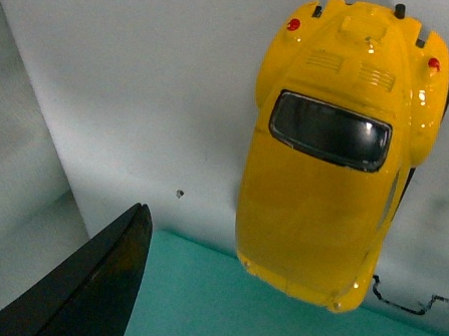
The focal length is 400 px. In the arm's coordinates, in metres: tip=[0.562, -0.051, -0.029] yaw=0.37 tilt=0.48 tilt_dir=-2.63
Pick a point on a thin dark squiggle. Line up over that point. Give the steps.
Thin dark squiggle: at (419, 312)
Spot straight below the gripper: (304, 206)
Gap right in the picture ≈ 0.038 m
Gap up in the picture ≈ -0.065 m
Picture right, in the arm's axes = (cos(yaw), sin(yaw)) = (cos(0.37), sin(0.37)) = (0.932, 0.362)
Picture up, in the arm's axes = (-sin(yaw), cos(yaw)) = (-0.362, 0.932)
Move = gap right × picture right + gap up × picture up = 0.038 × (0.932, 0.362) + (-0.065) × (-0.362, 0.932) = (0.059, -0.047) m
New position = tip + move = (0.562, -0.051) + (0.059, -0.047) = (0.621, -0.098) m
Length of the move = √(0.059² + (-0.047)²) = 0.075 m
Already lined up (within 0.02 m)? 0.075 ≥ 0.02, so no
